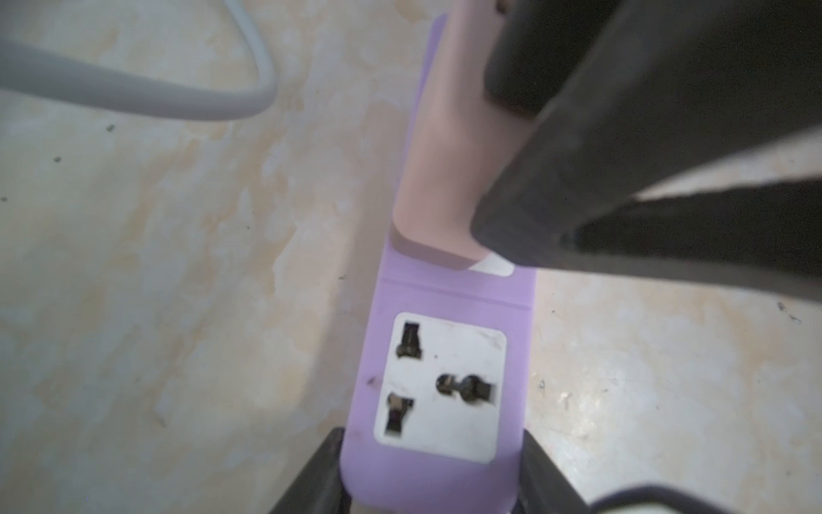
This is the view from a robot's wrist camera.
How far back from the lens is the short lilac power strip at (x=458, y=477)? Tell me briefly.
I'd estimate 6.7 cm.
